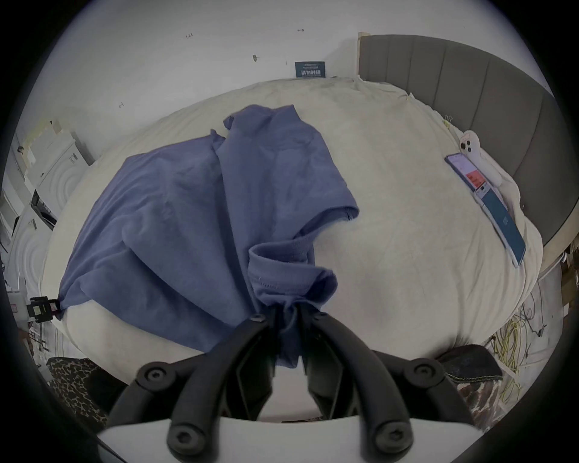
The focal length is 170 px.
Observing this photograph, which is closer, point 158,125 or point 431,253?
point 431,253

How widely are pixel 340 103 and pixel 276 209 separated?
383 mm

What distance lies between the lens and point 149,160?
11.46 inches

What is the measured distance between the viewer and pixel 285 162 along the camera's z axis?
0.723 feet

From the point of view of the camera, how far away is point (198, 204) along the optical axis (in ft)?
0.663

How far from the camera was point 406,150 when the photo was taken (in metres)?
0.232

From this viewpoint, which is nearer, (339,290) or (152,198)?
(339,290)

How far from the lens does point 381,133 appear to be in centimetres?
26.1

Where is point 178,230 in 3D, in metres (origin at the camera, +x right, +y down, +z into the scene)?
(-0.136, -0.002, 0.181)

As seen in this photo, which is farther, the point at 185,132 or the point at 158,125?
the point at 158,125

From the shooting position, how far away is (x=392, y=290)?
0.450 feet

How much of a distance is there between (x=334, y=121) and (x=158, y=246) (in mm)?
369

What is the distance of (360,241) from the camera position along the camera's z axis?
0.536 feet

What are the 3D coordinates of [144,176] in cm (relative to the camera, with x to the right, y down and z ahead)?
(-30.3, -11.5, 25.9)

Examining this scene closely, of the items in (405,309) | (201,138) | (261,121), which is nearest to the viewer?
(405,309)

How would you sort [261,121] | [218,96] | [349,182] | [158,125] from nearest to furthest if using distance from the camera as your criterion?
1. [349,182]
2. [261,121]
3. [158,125]
4. [218,96]

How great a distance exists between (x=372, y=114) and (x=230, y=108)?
1.346 feet

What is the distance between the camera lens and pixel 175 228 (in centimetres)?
18.1

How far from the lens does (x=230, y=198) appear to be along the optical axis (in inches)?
7.02

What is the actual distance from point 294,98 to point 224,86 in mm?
700

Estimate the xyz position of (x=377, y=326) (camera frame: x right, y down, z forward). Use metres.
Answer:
(0.078, 0.084, 0.125)

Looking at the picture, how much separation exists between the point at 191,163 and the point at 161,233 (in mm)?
140

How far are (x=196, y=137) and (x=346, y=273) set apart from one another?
0.426 m
